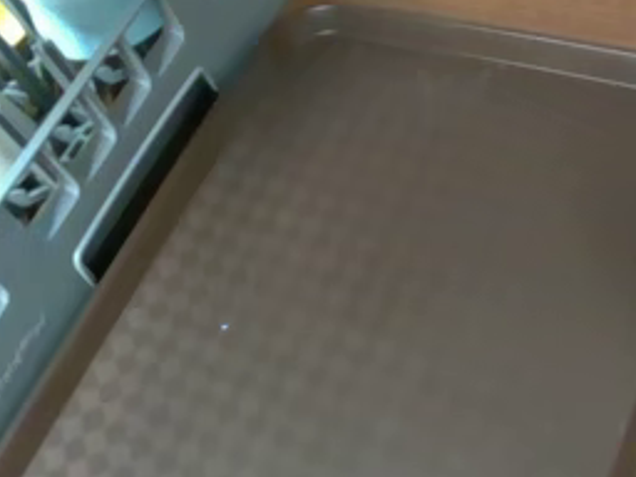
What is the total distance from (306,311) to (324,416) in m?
0.06

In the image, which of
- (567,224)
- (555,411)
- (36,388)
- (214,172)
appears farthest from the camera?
(214,172)

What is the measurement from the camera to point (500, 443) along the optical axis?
1.227ft

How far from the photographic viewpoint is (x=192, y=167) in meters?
0.50

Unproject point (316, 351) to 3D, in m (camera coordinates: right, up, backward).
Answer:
(-0.001, -0.059, -0.422)

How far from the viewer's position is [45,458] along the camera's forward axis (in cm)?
43.4

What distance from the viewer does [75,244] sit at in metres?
0.46

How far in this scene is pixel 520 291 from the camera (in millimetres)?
407

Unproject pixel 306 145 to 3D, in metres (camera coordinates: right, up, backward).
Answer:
(-0.007, 0.057, -0.492)

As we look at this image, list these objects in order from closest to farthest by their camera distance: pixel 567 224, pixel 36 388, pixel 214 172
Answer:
pixel 567 224 → pixel 36 388 → pixel 214 172

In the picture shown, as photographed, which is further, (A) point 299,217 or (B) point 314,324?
(A) point 299,217

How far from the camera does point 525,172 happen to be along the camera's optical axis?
44.0 centimetres

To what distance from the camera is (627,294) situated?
1.285 ft

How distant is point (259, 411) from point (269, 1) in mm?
285

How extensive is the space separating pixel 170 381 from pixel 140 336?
3.6cm

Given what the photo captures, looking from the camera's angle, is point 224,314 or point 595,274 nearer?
point 595,274

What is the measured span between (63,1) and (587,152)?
320 millimetres

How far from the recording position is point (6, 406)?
0.44 meters

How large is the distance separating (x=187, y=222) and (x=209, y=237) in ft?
0.07

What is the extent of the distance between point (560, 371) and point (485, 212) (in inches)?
3.76

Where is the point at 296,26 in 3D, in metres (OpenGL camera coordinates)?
(-0.014, 0.143, -0.539)

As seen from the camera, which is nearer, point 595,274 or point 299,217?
point 595,274

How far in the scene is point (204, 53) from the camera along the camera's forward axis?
1.669ft
